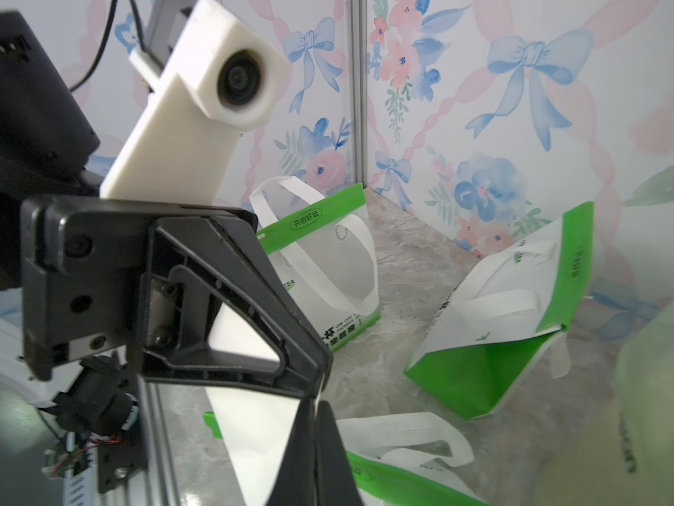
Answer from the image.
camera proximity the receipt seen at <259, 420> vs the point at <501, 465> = receipt seen at <259, 420>
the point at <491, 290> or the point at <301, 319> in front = point at <301, 319>
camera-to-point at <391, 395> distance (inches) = 18.8
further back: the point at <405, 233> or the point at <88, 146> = point at <405, 233>
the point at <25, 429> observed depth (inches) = 18.4
